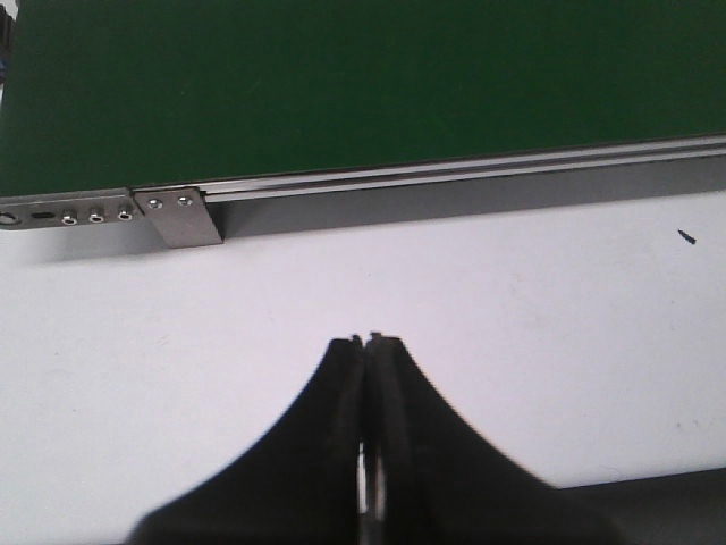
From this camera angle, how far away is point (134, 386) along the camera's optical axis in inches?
12.56

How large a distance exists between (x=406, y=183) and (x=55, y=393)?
23.1 centimetres

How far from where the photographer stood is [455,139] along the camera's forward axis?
0.313 metres

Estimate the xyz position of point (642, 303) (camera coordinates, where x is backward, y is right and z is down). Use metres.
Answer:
(-0.345, 0.171, 0.035)

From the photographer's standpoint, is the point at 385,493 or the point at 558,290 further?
the point at 558,290

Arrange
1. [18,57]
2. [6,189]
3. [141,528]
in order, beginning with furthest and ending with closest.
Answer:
[18,57] → [6,189] → [141,528]

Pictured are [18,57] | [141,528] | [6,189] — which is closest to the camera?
[141,528]

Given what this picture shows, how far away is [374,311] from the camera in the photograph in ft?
1.117

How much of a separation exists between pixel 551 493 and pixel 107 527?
0.295m

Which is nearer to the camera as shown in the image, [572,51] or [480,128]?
[480,128]

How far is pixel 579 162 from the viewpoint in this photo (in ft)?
1.047

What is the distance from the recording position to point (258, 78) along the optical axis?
12.90 inches

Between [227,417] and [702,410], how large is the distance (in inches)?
10.60

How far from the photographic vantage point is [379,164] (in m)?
0.304

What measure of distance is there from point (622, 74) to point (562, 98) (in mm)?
43

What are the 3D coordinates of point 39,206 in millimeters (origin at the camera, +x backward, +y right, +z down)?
(-291, -168, -21)

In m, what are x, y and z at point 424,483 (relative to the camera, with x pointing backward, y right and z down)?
(-0.066, 0.007, 0.028)

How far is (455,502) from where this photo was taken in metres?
0.062

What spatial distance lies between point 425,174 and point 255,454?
0.253 meters

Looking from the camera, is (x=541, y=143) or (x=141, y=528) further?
(x=541, y=143)

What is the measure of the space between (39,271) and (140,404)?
110 mm

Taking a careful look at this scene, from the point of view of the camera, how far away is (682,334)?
13.28 inches

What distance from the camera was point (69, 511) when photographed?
292 millimetres
